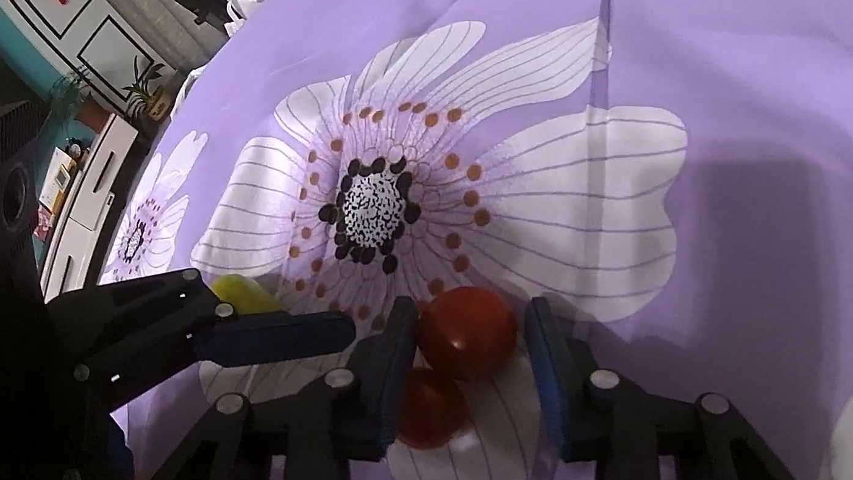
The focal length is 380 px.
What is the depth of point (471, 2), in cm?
22.2
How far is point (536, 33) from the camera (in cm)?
17.5
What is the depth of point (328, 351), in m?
0.12
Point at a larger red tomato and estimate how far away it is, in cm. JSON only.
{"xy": [468, 328], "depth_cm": 10.8}
